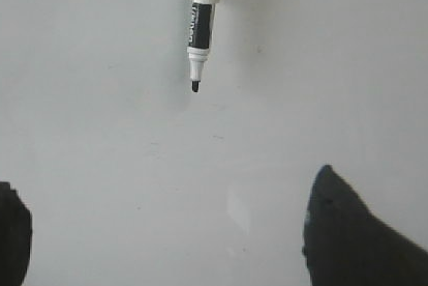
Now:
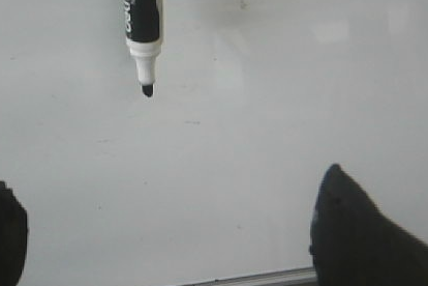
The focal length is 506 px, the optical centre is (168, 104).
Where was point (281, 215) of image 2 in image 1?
[280, 245]
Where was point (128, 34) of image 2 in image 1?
[190, 44]
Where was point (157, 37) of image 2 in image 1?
[207, 47]
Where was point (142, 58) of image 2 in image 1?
[195, 60]
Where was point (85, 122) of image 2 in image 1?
[144, 125]
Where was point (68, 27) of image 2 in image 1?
[149, 49]
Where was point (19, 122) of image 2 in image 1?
[100, 118]
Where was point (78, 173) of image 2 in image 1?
[129, 171]
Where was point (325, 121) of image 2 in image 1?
[313, 153]
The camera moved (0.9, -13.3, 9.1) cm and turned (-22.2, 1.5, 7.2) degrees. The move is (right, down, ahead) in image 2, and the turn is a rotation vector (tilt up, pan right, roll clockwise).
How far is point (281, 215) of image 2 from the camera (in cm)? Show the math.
In image 1: (280, 245)
Lens distortion: small
With the camera's turn undone = (280, 245) rotated by (22.2, -1.5, -7.2) degrees = (267, 32)
Disparity in y = 32 - 215 = -183 px
Pixels from centre = 32 - 104 = -72 px
Depth = (focal length * move down - pixels from centre * move ahead) / disparity = (506 * (-13.3) - (-72) * 9.1) / (-183) = (-6729.8 - (-655.2)) / (-183) = -6074.6 / (-183) = 33.2 cm
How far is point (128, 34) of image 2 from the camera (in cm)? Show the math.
In image 1: (190, 44)
Lens distortion: small
With the camera's turn undone = (190, 44) rotated by (22.2, -1.5, -7.2) degrees = (156, -177)
Disparity in y = -177 - 34 = -211 px
Pixels from centre = -177 - 104 = -281 px
Depth = (focal length * move down - pixels from centre * move ahead) / disparity = (506 * (-13.3) - (-281) * 9.1) / (-211) = (-6729.8 - (-2557.1)) / (-211) = -4172.7 / (-211) = 19.8 cm
